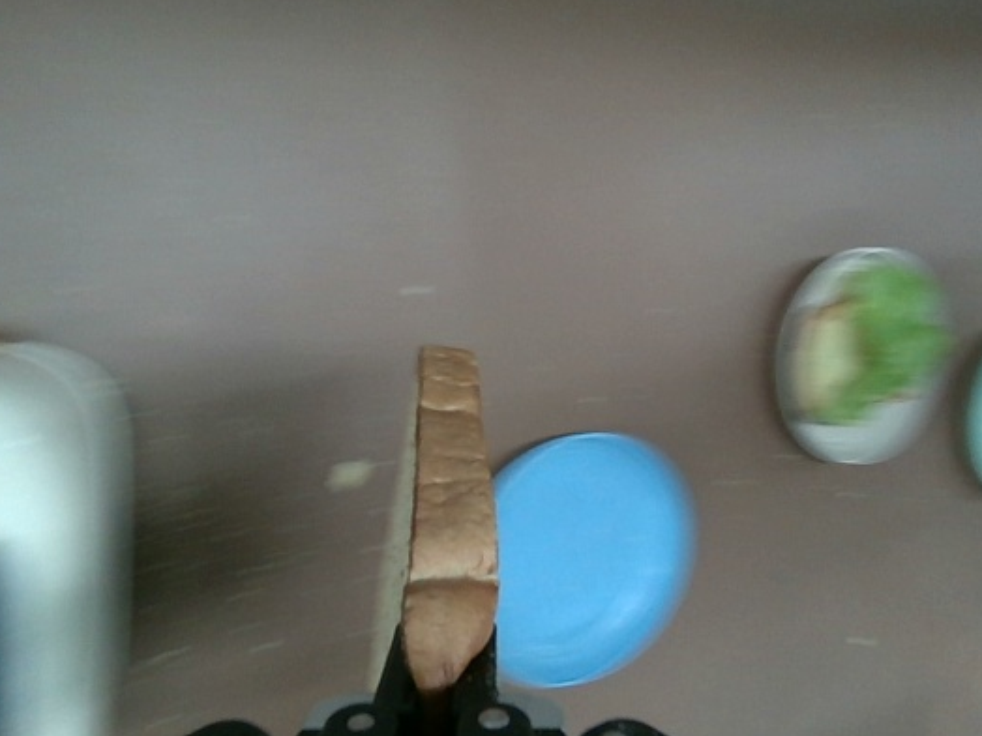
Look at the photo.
Check whether the width of the slice is under 0.8 cm.
No.

depth from camera for the beige plate
[cm]
63.6 cm from the camera.

